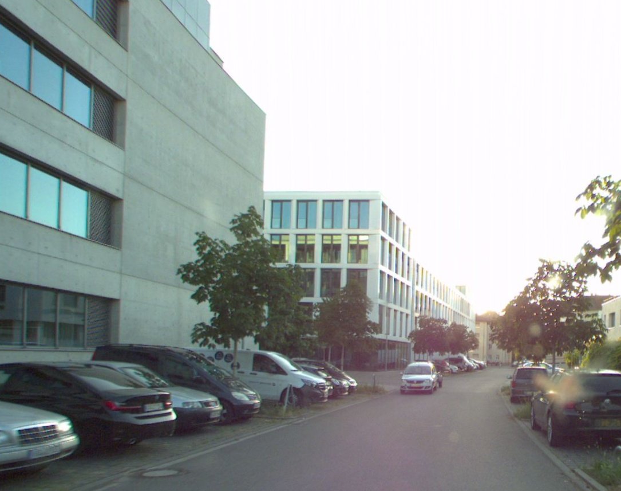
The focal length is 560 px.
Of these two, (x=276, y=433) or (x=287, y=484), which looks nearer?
(x=287, y=484)

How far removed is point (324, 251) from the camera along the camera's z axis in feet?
190

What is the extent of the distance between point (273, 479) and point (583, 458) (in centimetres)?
470

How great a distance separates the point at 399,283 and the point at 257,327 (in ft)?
153

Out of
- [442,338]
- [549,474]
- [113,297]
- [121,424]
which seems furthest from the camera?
[442,338]

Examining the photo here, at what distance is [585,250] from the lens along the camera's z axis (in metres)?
6.89

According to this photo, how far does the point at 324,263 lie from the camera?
57.8m

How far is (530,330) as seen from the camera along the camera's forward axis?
14.3 meters

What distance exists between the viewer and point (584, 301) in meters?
14.7

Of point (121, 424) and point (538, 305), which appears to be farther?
point (538, 305)

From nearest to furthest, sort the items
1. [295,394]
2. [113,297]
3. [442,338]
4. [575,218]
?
[575,218]
[295,394]
[113,297]
[442,338]

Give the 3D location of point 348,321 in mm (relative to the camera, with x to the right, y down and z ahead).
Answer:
(2089, 3772, 28484)

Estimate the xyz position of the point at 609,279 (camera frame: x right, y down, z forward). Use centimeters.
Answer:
(402, 38, 692)

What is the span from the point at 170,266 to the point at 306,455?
1648 centimetres

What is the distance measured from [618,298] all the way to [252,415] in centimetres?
5363

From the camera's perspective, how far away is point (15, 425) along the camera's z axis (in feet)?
22.9

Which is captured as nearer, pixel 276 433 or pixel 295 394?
pixel 276 433

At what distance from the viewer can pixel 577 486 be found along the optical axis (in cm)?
594

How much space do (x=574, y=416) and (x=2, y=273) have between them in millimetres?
14896

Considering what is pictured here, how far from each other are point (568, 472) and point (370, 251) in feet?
163

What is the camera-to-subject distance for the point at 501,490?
6.01 m

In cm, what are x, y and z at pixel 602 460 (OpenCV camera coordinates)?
(390, 277, 647)

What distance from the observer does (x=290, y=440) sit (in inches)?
443
